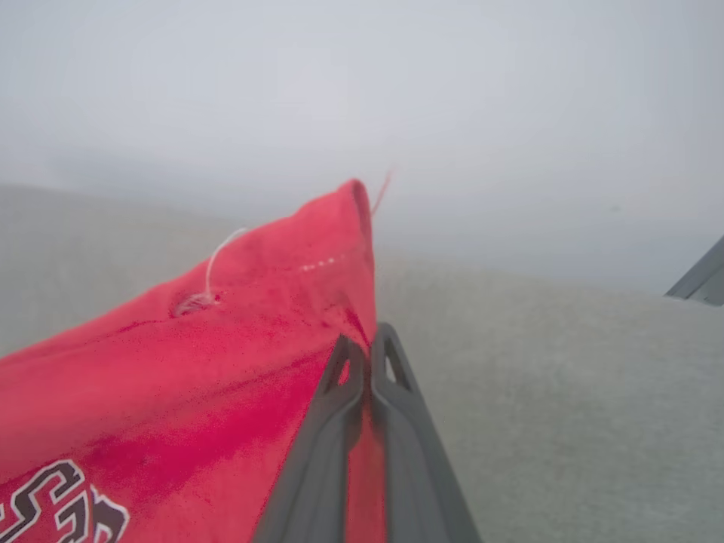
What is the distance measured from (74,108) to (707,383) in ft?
2.281

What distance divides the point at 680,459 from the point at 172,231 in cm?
41.9

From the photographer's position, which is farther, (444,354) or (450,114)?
(450,114)

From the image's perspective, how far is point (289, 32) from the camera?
0.328 m

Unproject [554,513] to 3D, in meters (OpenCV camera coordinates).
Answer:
(0.102, 0.128, 0.193)

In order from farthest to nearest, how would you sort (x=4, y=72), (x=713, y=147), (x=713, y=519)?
(x=4, y=72), (x=713, y=147), (x=713, y=519)

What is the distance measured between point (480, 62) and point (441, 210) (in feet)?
0.573

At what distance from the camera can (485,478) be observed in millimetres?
205

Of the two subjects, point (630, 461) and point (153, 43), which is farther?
point (153, 43)

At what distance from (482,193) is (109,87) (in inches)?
17.84

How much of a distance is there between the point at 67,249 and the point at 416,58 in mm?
380

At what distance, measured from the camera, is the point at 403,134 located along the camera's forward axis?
38.7cm

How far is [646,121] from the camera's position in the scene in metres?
0.316

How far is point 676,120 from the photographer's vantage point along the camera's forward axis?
0.309 m

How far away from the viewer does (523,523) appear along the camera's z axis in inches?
7.56

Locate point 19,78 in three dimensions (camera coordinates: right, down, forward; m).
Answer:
(-0.433, -0.244, 0.445)

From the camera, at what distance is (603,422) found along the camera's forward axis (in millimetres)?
216

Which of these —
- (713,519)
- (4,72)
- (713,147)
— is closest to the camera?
(713,519)

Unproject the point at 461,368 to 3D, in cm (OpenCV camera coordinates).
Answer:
(6.5, 6.3, 24.2)

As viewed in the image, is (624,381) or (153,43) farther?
(153,43)

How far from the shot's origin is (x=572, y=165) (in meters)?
0.368

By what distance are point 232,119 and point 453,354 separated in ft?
1.166

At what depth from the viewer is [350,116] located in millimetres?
384
